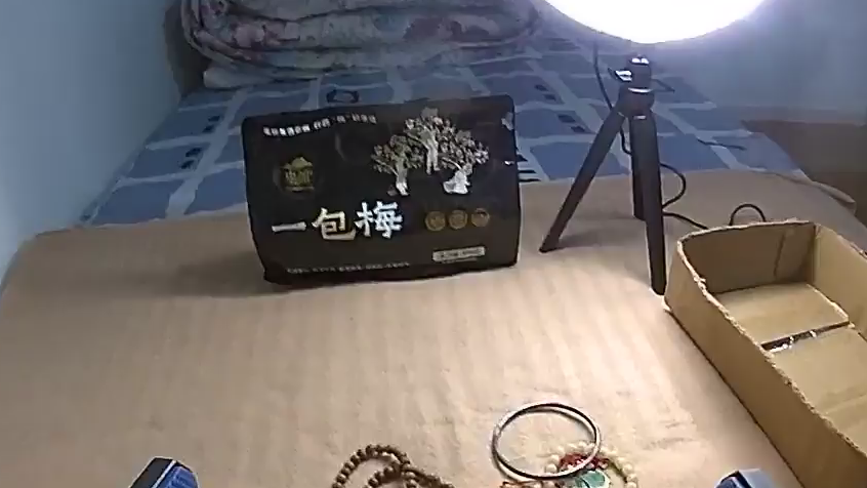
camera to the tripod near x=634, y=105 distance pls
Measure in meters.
0.515 meters
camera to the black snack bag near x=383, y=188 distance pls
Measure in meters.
0.538 meters
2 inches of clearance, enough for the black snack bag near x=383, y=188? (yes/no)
no
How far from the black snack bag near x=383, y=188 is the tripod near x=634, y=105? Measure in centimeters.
23.0 centimeters
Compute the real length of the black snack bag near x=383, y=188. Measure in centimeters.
23.7 centimeters
